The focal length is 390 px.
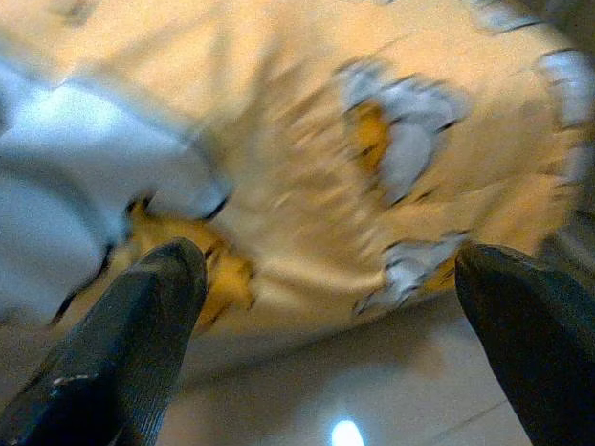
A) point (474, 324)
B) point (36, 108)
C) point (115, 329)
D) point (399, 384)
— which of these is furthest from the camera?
point (399, 384)

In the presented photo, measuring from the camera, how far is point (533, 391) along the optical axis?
7.4 cm

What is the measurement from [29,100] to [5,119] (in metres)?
0.02

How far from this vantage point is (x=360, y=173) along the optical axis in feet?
1.44

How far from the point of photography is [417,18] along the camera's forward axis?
46.4 centimetres

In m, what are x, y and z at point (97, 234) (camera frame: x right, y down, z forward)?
(-0.179, 0.011, 0.349)

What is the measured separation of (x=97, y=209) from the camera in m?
0.34

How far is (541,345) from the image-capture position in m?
0.07

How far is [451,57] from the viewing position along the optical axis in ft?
1.48

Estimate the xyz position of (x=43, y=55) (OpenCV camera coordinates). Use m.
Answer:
(-0.191, -0.127, 0.293)

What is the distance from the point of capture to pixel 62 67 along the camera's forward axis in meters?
0.30

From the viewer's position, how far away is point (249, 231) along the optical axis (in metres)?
0.40

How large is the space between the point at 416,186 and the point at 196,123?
0.30 m

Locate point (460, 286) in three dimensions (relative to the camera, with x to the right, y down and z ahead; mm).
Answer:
(43, 17, 101)

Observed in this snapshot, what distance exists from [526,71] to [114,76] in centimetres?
49.3

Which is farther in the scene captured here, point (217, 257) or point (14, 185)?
point (217, 257)

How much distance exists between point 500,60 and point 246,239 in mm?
390

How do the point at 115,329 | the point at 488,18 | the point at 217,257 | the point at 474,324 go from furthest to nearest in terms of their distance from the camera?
the point at 488,18 > the point at 217,257 > the point at 474,324 > the point at 115,329

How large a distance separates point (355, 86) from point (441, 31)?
0.17 meters

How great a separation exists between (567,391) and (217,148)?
324 mm

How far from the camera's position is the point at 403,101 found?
0.42 m

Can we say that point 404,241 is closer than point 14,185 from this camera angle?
No

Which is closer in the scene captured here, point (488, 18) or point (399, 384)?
point (488, 18)
